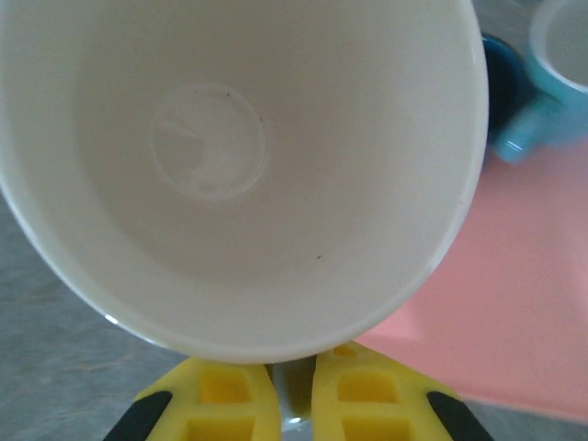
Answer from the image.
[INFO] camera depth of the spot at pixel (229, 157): 0.127 m
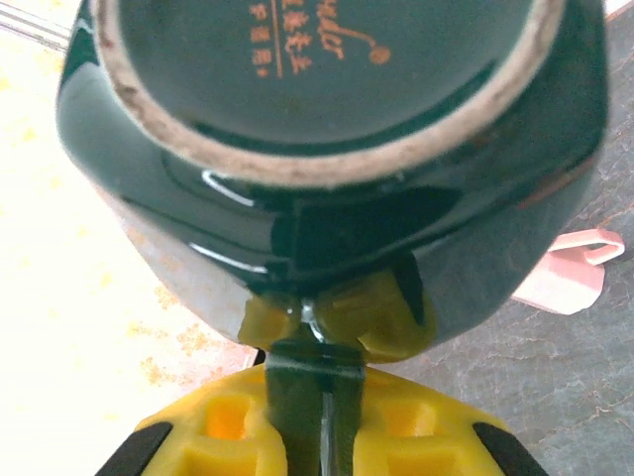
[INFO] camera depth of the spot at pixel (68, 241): 0.655 m
